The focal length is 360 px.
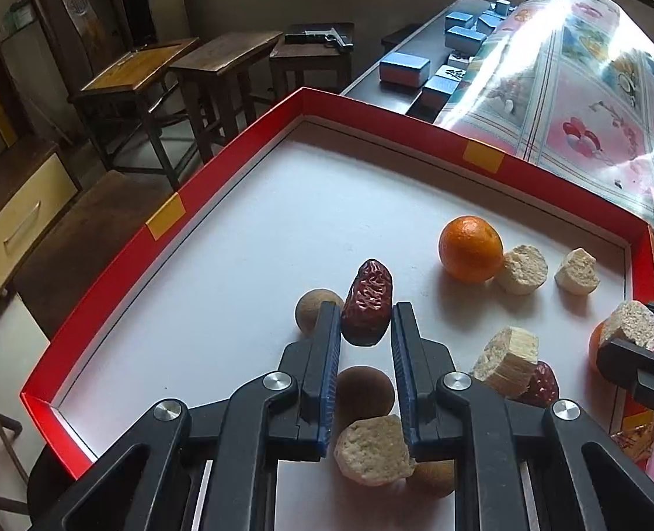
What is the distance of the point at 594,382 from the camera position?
0.140m

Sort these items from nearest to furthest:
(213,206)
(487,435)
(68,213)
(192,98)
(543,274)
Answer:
(487,435)
(543,274)
(213,206)
(68,213)
(192,98)

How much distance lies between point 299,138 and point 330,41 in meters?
0.973

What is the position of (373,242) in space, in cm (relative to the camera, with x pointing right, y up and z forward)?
(2.5, 1.2, 19.1)

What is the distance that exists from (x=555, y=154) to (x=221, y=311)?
10.46 inches

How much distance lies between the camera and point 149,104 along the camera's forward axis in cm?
104.4

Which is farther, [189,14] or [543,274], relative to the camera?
[189,14]

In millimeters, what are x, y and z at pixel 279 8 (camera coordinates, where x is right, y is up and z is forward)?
(-239, 1105, 1268)

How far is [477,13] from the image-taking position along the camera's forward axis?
17.58 inches

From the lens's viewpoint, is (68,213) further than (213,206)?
Yes

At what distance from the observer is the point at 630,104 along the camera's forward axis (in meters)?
0.263

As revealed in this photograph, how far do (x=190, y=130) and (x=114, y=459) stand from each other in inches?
68.50

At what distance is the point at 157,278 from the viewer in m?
0.182

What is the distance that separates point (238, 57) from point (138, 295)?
1095 millimetres

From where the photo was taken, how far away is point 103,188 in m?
0.698

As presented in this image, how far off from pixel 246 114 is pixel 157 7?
69.0 cm

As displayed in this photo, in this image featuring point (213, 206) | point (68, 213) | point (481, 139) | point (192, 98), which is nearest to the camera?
point (213, 206)

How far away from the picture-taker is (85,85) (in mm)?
1046

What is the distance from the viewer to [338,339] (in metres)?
0.105

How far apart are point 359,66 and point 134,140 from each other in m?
1.109

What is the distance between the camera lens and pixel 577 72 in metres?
0.262

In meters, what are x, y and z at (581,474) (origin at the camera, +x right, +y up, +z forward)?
(0.046, -0.041, 0.046)

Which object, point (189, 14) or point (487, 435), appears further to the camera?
point (189, 14)
